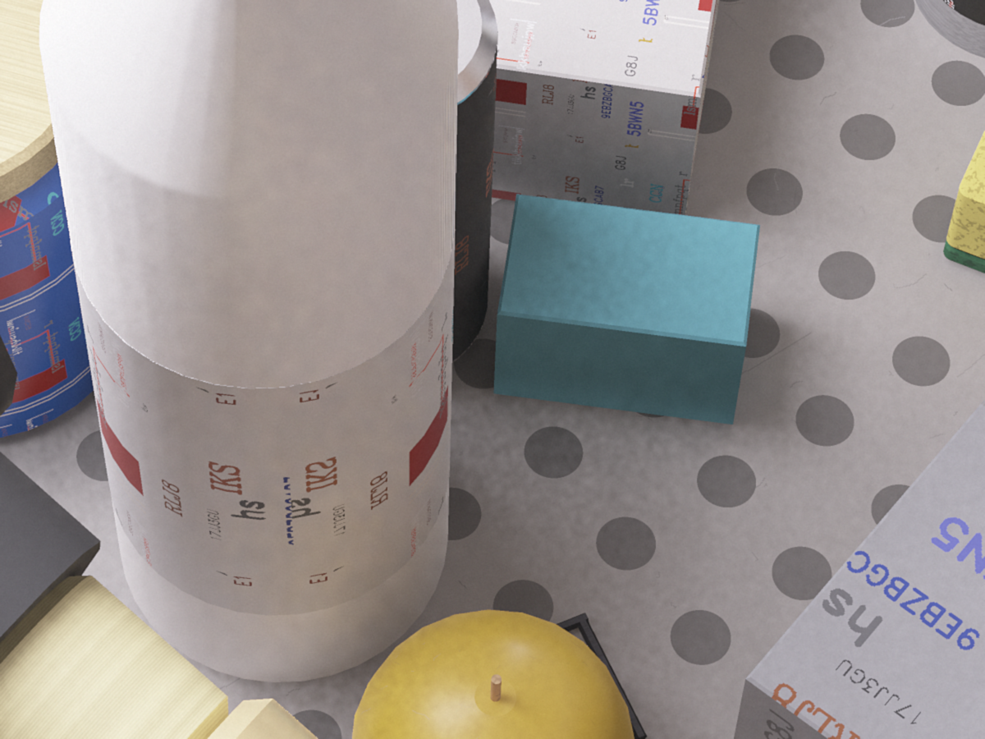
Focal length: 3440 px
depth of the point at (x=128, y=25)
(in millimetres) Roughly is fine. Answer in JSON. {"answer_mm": 691}
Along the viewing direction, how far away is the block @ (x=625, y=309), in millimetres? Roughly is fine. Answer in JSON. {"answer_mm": 911}
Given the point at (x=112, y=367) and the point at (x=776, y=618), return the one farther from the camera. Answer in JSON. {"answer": "point at (x=776, y=618)"}
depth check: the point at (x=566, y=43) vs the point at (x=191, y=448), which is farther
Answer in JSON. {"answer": "point at (x=566, y=43)"}
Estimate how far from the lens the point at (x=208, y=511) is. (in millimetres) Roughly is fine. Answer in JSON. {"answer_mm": 824}
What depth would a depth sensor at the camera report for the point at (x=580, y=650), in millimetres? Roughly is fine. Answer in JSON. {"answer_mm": 850}
